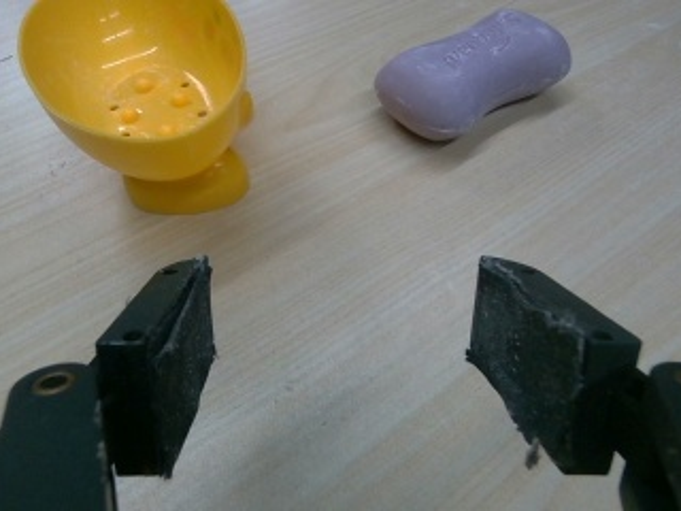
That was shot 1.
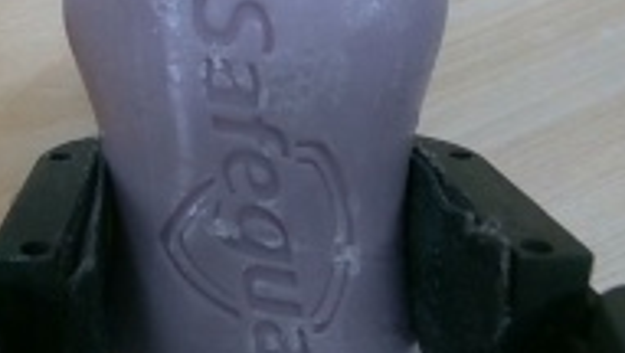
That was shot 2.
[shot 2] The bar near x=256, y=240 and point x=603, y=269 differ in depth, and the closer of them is the bar near x=256, y=240.
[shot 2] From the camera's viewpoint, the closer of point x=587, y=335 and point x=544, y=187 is point x=587, y=335.
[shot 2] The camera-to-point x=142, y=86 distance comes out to 80 millimeters.
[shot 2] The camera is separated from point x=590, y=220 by 195 millimeters.
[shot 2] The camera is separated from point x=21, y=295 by 67 millimeters.
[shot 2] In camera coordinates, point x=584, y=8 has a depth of 184 millimeters.
